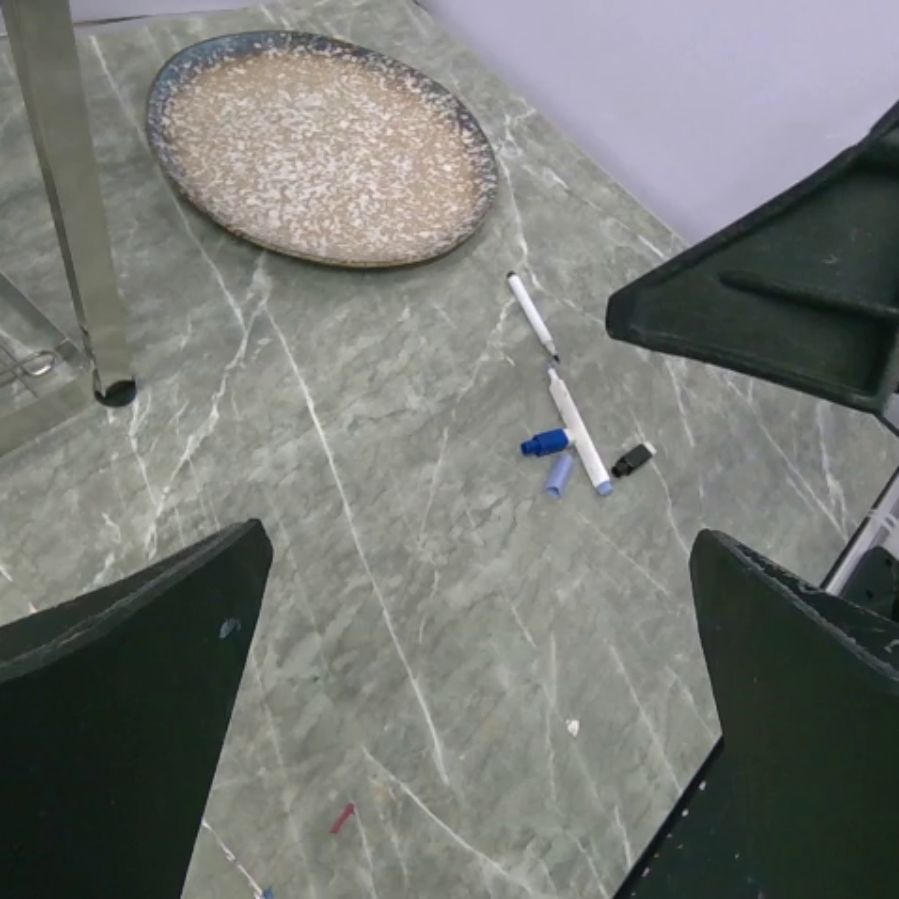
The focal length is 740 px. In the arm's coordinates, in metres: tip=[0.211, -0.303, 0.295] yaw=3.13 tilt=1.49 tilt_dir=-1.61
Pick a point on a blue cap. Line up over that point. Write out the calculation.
Blue cap: pixel (561, 471)
Spot straight below the gripper: (309, 788)
Offset right in the image ~ 0.137 m
Offset up in the image ~ 0.214 m
Image right, in the arm's axes = (cos(yaw), sin(yaw)) = (cos(3.13), sin(3.13)) = (-1.000, 0.012)
Image up, in the arm's axes = (-sin(yaw), cos(yaw)) = (-0.012, -1.000)
Move = offset right * image right + offset up * image up = 0.137 * (-1.000, 0.012) + 0.214 * (-0.012, -1.000) = (-0.140, -0.212) m
Goal = tip + move = (0.211, -0.303) + (-0.140, -0.212) = (0.071, -0.515) m
Distance to move = sqrt((-0.140)**2 + (-0.212)**2) = 0.254 m
Lined up before moving (within 0.02 m)? 0.254 >= 0.02, so no
